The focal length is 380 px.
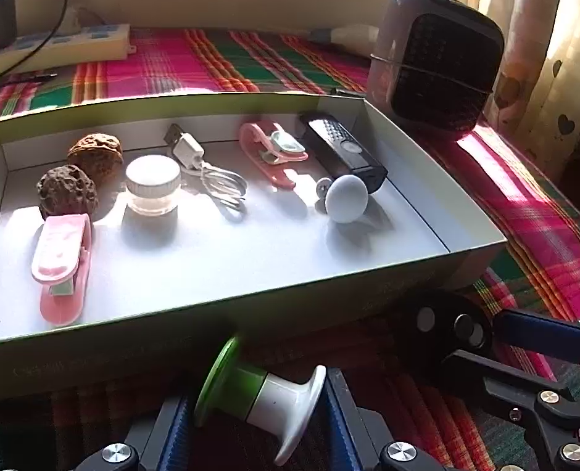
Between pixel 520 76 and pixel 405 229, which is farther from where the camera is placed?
pixel 520 76

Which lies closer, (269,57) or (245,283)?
(245,283)

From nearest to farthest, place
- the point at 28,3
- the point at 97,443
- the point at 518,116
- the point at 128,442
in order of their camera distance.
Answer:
the point at 128,442 < the point at 97,443 < the point at 28,3 < the point at 518,116

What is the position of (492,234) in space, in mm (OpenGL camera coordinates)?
(108, 3, -184)

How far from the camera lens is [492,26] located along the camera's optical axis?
10.55 inches

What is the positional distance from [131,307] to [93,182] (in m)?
0.075

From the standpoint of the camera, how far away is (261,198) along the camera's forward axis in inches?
8.16

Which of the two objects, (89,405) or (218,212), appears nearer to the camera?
(89,405)

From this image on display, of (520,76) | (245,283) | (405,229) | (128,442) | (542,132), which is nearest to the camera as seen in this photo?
(128,442)

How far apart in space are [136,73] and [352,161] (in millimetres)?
229

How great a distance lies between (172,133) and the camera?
206 mm

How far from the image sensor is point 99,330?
0.093 metres

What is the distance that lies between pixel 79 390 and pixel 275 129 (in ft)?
0.587

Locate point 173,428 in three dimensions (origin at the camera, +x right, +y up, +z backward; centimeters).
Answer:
(-2.9, -4.8, -8.2)

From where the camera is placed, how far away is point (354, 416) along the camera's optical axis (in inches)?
3.51

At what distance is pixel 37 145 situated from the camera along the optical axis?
0.179 metres

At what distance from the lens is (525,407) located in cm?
10.0

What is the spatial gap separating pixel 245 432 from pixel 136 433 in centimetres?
4.8

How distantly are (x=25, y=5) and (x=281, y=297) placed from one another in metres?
0.518

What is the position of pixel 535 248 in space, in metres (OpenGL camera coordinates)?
(0.195, -0.004, -0.256)

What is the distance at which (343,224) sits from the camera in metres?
0.208

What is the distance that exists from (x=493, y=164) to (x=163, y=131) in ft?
1.050

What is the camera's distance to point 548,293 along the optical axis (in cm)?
21.9
